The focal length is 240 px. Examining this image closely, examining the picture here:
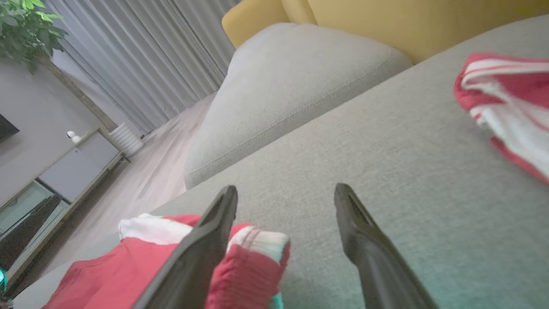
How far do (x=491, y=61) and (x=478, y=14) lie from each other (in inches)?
14.03

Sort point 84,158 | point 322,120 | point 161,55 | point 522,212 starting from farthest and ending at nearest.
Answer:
point 161,55
point 84,158
point 322,120
point 522,212

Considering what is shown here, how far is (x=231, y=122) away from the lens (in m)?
0.570

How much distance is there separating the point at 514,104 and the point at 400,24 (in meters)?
0.470

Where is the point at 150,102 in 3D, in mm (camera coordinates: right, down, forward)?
(-1782, -743, 3600)

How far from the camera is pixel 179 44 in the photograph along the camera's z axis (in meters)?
3.282

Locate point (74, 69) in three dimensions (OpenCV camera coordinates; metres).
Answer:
(-2.509, -1.062, 3.113)

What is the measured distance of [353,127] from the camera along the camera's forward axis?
248mm

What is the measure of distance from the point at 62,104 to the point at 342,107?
3.461 meters

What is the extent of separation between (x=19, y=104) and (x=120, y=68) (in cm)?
128.7

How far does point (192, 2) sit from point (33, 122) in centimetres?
215.1

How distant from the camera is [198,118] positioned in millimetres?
2704

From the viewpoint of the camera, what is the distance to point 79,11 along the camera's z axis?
3.026 meters

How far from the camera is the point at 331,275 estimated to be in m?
0.132

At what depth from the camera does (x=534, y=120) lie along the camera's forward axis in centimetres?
11.4

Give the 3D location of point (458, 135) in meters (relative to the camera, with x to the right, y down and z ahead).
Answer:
(0.129, -0.013, 0.166)

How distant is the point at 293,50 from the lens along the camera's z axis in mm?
771

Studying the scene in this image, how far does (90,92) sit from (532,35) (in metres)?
3.966

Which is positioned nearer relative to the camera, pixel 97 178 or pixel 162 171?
pixel 162 171

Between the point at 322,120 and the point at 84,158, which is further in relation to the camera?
the point at 84,158

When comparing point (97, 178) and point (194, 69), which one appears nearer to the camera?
point (97, 178)

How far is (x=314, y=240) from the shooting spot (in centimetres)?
15.6

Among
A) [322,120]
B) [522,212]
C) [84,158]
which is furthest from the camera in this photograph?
[84,158]
